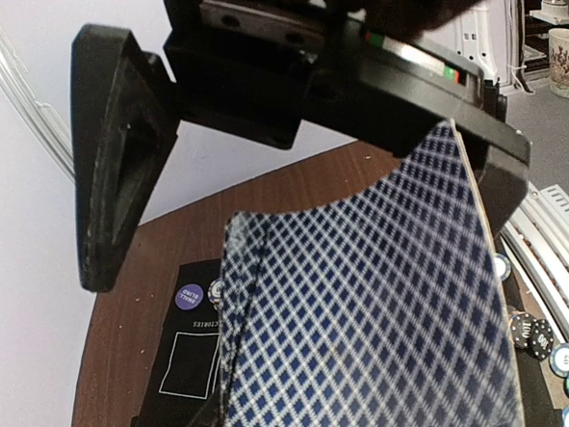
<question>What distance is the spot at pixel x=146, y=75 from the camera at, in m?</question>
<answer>~0.086 meters</answer>
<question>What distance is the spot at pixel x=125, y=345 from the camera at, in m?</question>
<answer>~0.460 meters</answer>
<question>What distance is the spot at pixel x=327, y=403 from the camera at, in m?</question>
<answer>~0.053 meters</answer>
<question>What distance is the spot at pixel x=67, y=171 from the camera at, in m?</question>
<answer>~0.624 meters</answer>
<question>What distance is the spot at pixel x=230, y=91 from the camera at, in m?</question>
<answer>~0.107 meters</answer>
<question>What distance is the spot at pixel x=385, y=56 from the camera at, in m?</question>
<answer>~0.074 meters</answer>
